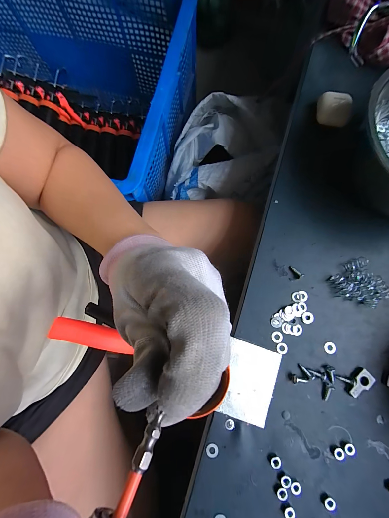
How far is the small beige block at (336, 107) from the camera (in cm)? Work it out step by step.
Endpoints: (316, 109), (352, 109)
Physical span: about 4.8 cm
Span in pixels = 352 - 316 = 36 px
Focal length: about 220 px
Depth = focal length * physical span / span in pixels = 220 * 4.8 / 36 = 29.3 cm
